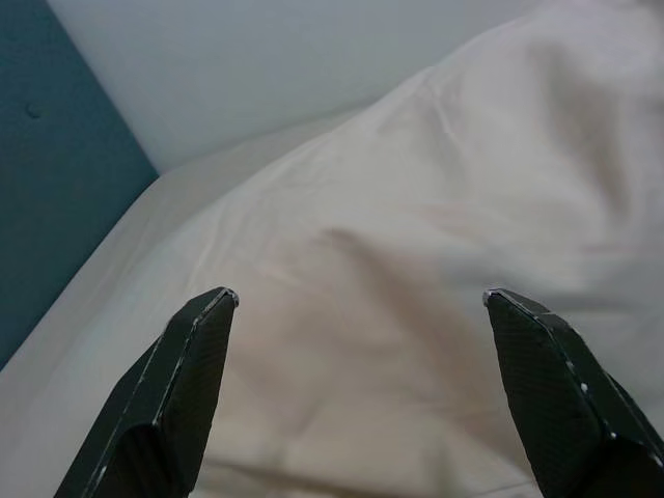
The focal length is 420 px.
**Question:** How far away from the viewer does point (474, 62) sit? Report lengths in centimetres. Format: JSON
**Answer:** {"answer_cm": 25.0}

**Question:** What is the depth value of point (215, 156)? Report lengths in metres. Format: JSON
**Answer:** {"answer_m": 0.972}

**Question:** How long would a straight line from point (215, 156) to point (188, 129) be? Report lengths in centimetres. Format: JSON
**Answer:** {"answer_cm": 8.2}

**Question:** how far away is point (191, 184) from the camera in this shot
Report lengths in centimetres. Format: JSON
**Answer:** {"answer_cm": 90.5}

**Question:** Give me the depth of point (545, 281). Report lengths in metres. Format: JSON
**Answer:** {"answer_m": 0.152}

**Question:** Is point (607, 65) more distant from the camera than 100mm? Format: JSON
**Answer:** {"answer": true}

